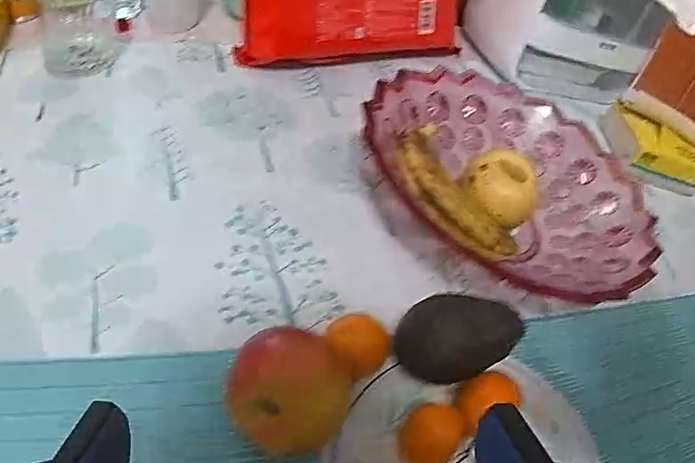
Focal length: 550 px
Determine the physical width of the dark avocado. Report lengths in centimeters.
About 5.3cm.
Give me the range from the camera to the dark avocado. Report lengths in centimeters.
About 31.1cm.
